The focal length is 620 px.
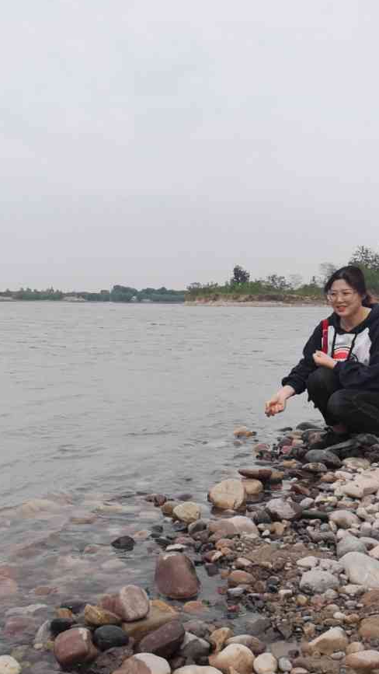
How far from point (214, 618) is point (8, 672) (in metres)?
1.02

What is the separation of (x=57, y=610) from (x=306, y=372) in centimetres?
405

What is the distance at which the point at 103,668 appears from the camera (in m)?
2.52

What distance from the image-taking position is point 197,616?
9.76 feet

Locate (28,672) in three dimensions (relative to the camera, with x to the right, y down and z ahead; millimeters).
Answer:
(-660, 1375, 2454)

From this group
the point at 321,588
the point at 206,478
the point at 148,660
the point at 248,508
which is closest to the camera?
the point at 148,660

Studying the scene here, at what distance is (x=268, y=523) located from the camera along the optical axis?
4.15 metres

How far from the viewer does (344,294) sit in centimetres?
566

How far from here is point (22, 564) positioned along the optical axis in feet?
11.7

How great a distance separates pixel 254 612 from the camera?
2.97 m

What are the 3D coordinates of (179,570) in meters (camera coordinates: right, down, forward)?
(-0.06, 1.28, 3.30)

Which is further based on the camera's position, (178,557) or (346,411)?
(346,411)

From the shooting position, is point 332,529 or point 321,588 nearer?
point 321,588

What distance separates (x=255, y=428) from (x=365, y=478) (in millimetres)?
3185

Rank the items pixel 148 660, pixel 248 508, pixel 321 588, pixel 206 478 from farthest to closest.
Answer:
pixel 206 478 > pixel 248 508 > pixel 321 588 > pixel 148 660

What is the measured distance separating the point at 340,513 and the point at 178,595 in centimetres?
142

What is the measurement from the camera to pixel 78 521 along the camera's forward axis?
437 cm

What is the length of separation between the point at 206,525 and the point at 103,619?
57.7 inches

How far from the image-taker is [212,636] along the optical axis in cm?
270

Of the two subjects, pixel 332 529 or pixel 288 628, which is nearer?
pixel 288 628

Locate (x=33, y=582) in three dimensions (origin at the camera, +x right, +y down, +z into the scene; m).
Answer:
(-0.85, 1.35, 3.32)

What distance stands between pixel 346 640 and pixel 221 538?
1415 millimetres

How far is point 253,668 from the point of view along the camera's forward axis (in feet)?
7.97
